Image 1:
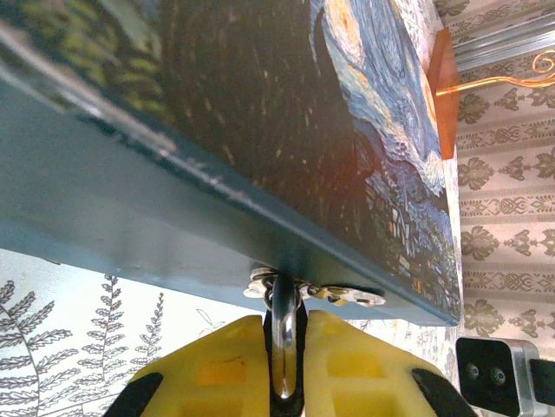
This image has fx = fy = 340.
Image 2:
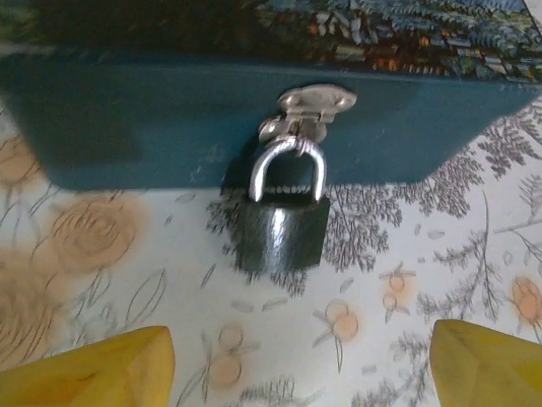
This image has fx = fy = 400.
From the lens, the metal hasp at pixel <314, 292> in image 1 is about 87 mm away.
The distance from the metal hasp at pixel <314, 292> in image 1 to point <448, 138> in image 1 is 506 mm.
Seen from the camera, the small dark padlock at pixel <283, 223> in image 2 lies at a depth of 135 mm.
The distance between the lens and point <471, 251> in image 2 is 178 mm.
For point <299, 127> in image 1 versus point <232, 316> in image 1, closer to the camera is point <299, 127> in image 1.
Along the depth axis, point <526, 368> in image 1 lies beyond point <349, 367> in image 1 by 121 mm.
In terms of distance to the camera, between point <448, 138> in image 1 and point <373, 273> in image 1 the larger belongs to point <448, 138> in image 1.
